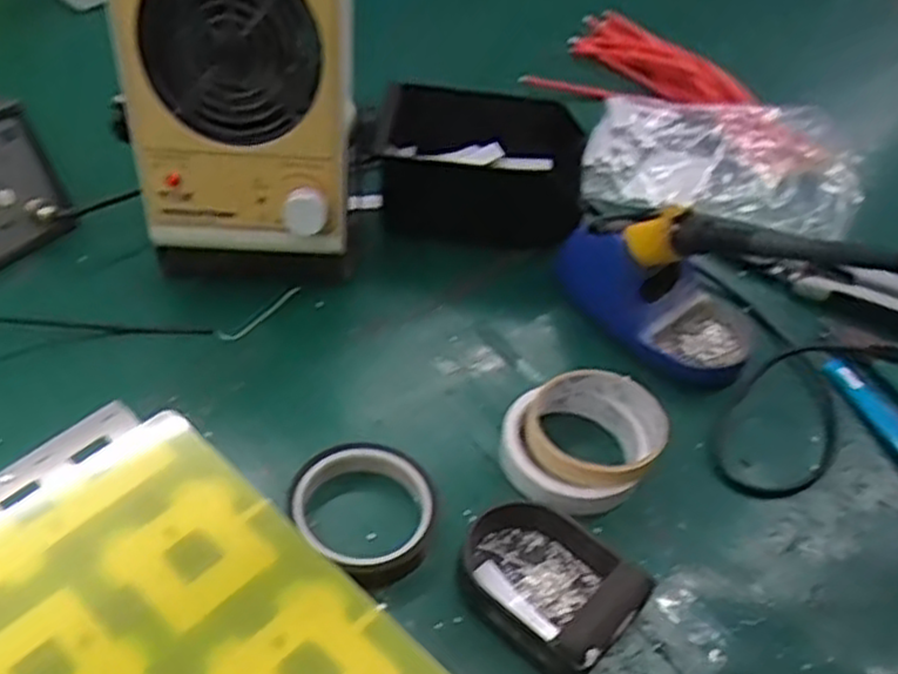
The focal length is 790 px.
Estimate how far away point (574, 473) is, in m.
0.49
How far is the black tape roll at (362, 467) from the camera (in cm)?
49.0
